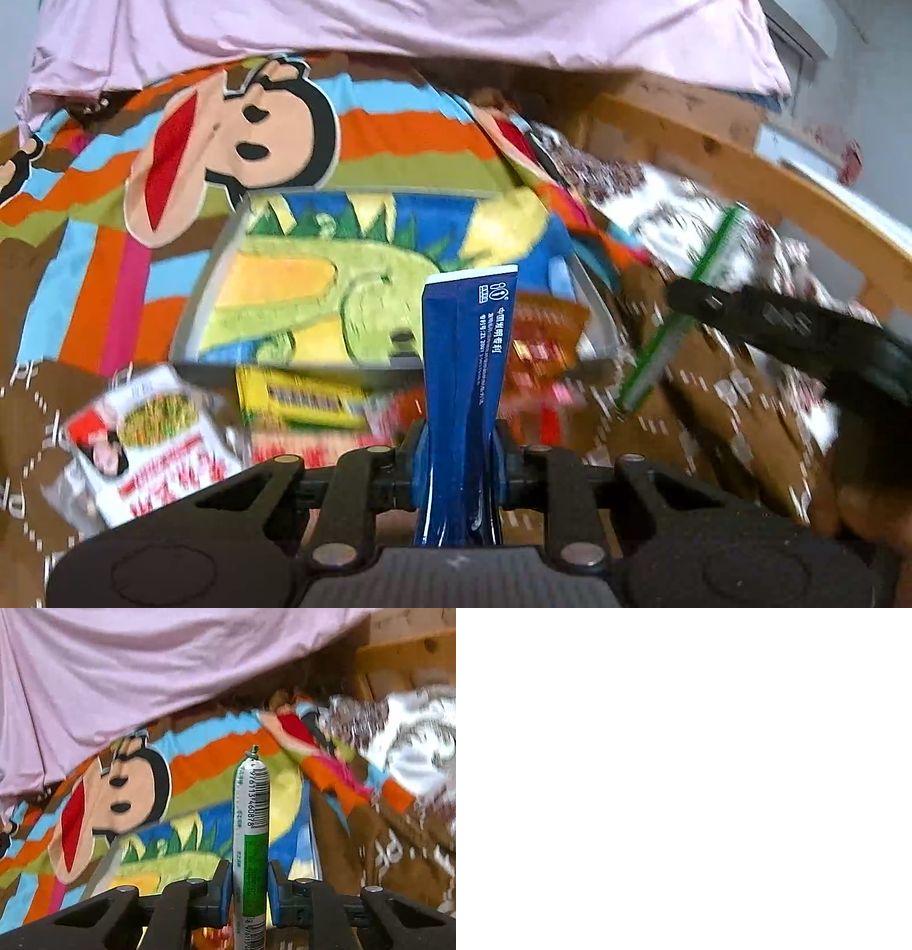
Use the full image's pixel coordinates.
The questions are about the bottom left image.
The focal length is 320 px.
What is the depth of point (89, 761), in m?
0.761
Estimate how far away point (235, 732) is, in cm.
62.3
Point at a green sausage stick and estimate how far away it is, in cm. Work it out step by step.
Location: (251, 834)
Edge pixels: (232, 849), (268, 849)
Span in the image = 268 - 232 = 36 px
True span: about 1.4 cm
Distance from the camera = focal length * true span / span in the image = 320 * 1.4 / 36 = 12.4 cm
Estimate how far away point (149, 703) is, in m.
0.741
